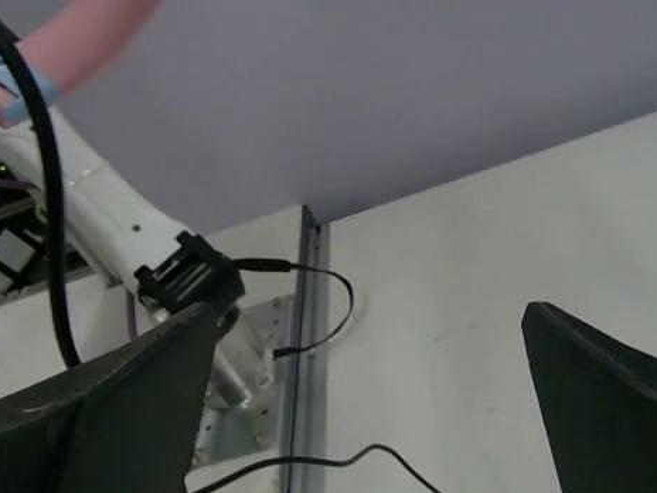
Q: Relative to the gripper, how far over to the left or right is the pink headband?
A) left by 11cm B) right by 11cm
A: A
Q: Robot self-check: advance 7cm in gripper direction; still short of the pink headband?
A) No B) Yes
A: B
